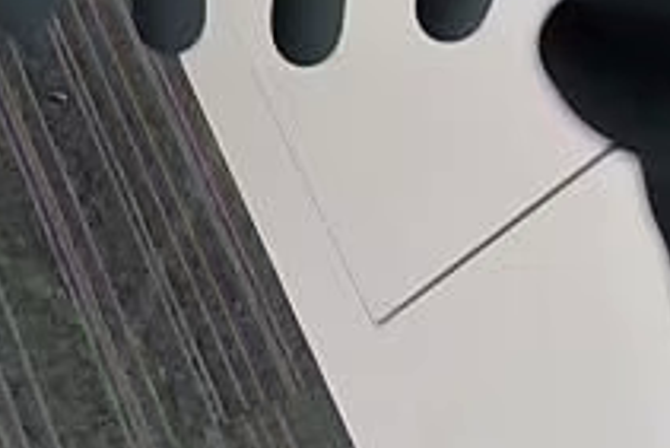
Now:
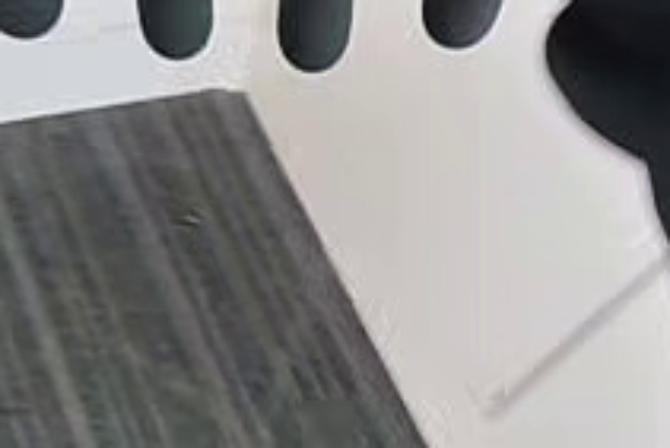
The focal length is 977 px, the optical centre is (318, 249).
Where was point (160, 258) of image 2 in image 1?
[19, 139]
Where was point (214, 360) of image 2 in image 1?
[77, 257]
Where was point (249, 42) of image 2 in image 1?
out of view
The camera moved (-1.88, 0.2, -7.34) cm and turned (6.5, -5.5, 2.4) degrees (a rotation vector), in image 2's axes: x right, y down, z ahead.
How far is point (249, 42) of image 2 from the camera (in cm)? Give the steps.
Match in image 1: out of view, so can't triangulate
Estimated depth: about 91.5 cm
